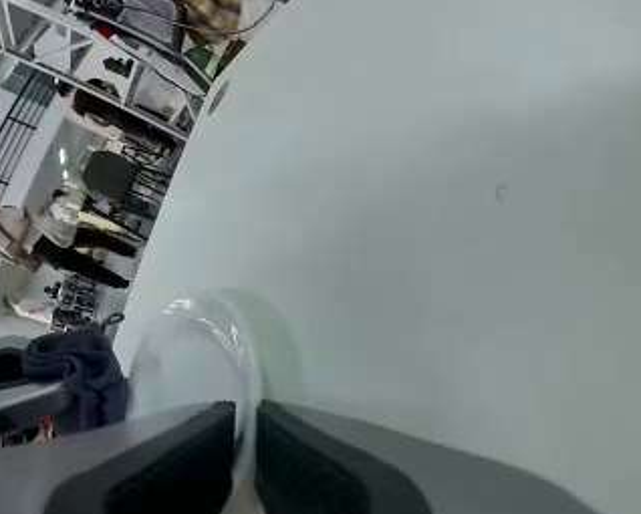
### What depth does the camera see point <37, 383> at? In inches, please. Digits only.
5.7

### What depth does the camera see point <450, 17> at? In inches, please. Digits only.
5.4

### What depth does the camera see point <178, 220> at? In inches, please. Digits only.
13.8

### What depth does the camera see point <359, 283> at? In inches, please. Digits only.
5.3

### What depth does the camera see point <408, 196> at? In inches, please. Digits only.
5.2

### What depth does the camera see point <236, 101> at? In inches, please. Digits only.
12.9

